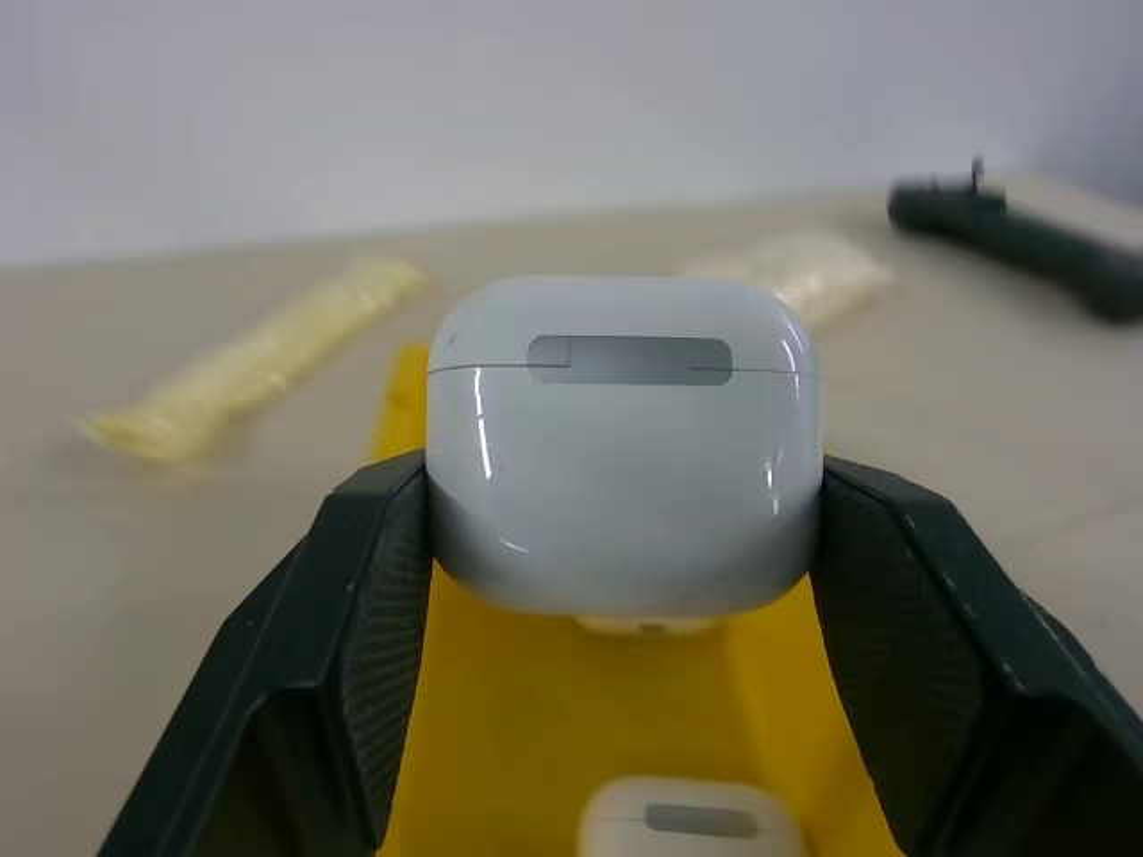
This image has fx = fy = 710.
- the white case near x=625, y=445 breadth: 5.0 cm
